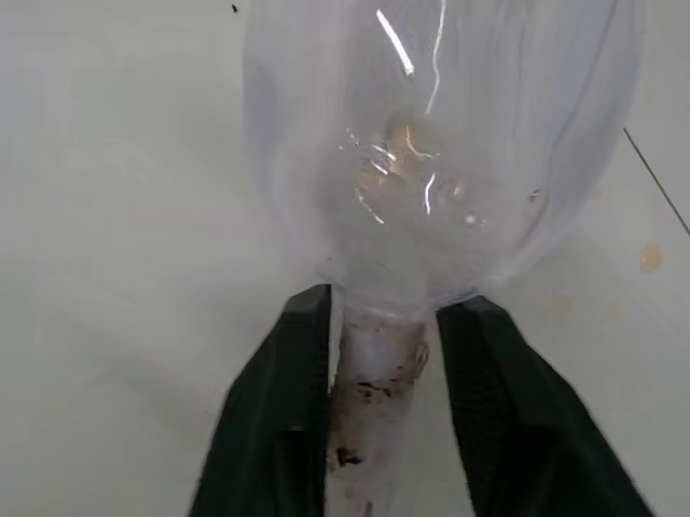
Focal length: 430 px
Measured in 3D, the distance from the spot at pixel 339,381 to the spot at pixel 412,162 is 0.049 m.
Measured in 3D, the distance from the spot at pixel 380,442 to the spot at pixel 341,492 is 0.012 m.
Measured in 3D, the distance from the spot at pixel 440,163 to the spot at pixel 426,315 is 0.034 m.
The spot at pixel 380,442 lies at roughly 0.086 m from the camera.
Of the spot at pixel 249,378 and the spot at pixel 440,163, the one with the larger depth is the spot at pixel 440,163.
